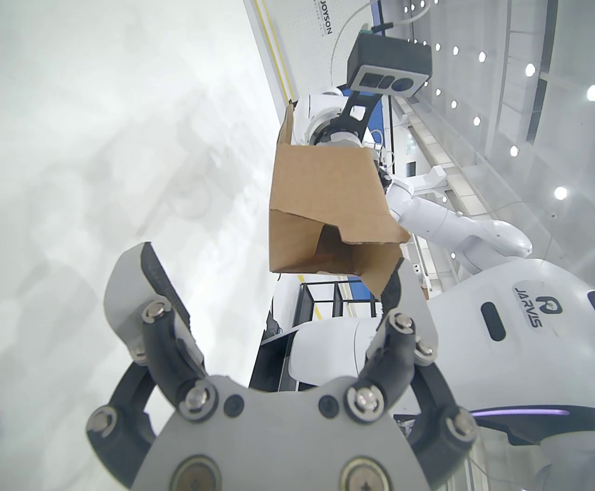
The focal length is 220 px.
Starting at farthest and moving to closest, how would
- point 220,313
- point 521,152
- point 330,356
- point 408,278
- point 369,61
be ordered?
1. point 521,152
2. point 330,356
3. point 220,313
4. point 369,61
5. point 408,278

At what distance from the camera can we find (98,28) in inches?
7.13

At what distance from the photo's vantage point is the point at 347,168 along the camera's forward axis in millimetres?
169

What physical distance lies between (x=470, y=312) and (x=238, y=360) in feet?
1.359

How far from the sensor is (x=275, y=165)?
16.7 centimetres

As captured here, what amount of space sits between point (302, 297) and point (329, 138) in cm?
215.9

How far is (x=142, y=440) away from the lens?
60 mm

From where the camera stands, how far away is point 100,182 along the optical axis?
0.605ft

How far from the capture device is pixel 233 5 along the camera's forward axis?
42.8cm

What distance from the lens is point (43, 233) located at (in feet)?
0.472

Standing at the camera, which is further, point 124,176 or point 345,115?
point 345,115

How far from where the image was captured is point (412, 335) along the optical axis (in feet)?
0.259

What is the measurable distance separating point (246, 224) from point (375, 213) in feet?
1.020

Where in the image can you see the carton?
(325, 199)

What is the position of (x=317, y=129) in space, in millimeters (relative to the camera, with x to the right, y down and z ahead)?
(43, -155, 284)

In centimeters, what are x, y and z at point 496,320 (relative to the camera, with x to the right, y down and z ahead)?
(34.4, 11.5, 34.0)

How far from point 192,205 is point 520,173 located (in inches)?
208.36

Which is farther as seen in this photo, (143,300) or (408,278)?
(408,278)
